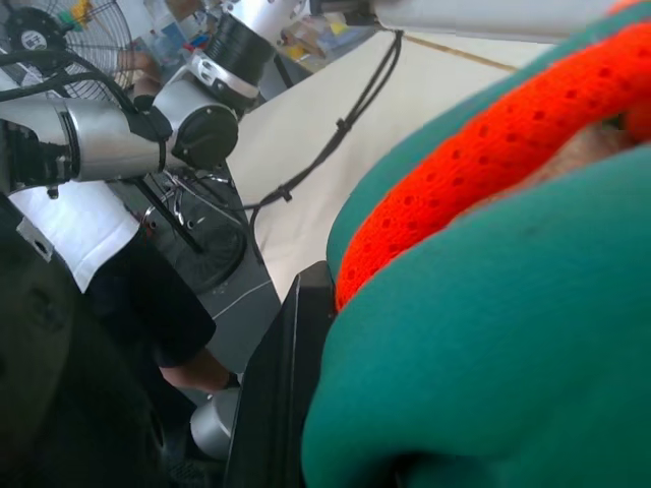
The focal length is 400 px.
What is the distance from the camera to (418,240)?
6.1cm

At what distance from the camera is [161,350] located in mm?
785

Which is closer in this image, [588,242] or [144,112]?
[588,242]

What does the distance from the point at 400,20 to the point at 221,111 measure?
16.2 centimetres

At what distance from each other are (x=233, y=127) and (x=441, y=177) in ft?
1.063

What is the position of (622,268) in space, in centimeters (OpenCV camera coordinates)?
(3.4, 0.3, 4.4)

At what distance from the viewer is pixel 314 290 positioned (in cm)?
7.4

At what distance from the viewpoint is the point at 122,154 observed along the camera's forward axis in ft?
1.035

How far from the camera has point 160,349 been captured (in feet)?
2.569

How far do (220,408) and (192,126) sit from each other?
12.19 inches

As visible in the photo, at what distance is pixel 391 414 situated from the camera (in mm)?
52

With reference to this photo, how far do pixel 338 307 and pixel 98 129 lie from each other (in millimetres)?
305

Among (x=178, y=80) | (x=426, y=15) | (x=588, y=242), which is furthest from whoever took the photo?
(x=178, y=80)

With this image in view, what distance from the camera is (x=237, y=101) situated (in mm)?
349

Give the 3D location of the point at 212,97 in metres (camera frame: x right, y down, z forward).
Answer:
(-0.092, -0.125, 0.342)

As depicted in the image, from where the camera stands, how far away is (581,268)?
1.77 inches

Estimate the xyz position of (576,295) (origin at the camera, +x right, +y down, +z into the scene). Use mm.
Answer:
(29, 6, 45)

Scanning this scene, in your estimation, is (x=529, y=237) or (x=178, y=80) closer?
(x=529, y=237)

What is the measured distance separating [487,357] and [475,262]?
0.037 feet

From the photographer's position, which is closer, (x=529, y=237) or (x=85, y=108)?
(x=529, y=237)

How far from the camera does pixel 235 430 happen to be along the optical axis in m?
0.064

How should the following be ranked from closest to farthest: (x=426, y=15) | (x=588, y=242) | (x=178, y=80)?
(x=588, y=242) → (x=426, y=15) → (x=178, y=80)
